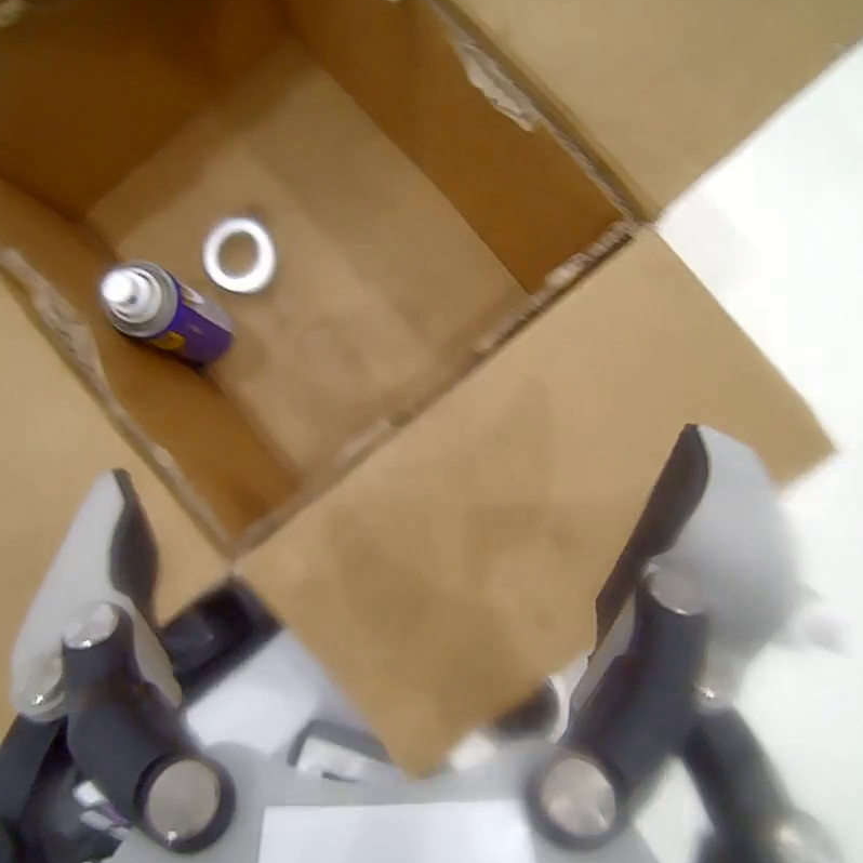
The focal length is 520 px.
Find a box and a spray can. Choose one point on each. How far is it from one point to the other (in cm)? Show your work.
Box: pixel (456, 105), depth ≈ 26.5 cm
Spray can: pixel (144, 300), depth ≈ 28.7 cm
Offset across the image ≈ 19.6 cm
Depth offset = 28.7 - 26.5 = 2.2 cm
Straight-line distance = √(offset across the image² + depth offset²) = √(19.6² + 2.2²) = 19.7 cm
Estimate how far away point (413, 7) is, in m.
0.229
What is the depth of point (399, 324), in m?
0.375
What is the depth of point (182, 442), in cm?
26.4
